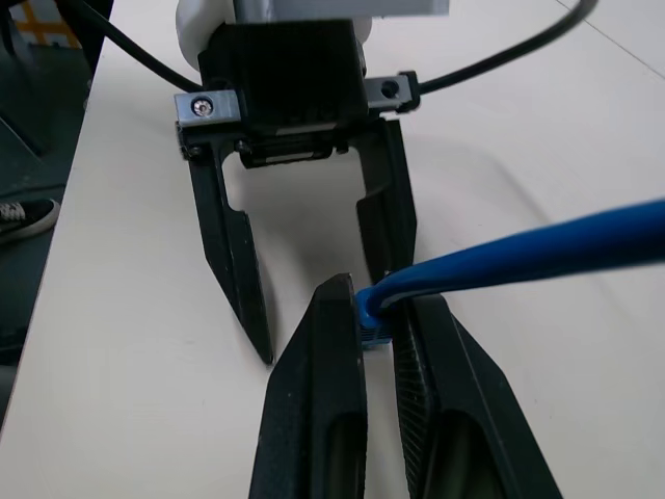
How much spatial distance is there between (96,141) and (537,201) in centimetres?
22.8

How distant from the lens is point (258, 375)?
143 mm

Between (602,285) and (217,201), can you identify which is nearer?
(217,201)

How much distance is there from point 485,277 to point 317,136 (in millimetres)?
98

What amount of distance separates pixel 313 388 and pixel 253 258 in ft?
0.251

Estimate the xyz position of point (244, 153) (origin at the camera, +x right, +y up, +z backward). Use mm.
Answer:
(-28, 34, -140)

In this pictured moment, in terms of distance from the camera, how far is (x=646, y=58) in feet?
0.960

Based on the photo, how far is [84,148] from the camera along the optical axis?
0.207 m

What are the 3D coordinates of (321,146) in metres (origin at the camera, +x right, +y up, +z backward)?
(-0.002, 0.038, -0.148)

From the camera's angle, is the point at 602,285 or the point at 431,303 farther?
the point at 602,285

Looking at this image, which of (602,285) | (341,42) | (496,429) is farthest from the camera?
(602,285)

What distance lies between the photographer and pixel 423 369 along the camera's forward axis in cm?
6.6

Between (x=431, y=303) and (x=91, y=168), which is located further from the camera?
(x=91, y=168)

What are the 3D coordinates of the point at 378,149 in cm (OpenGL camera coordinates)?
(1.8, 3.6, -14.4)

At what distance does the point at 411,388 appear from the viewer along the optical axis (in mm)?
69

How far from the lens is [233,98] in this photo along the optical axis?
4.78 inches

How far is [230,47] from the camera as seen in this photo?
118mm

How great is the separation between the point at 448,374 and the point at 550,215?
0.170 m

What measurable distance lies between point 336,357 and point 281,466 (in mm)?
18

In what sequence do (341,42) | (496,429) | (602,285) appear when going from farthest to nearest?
(602,285)
(341,42)
(496,429)

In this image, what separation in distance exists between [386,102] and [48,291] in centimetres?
15.2

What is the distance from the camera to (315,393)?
6.1 cm

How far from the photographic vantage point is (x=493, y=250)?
0.169 feet
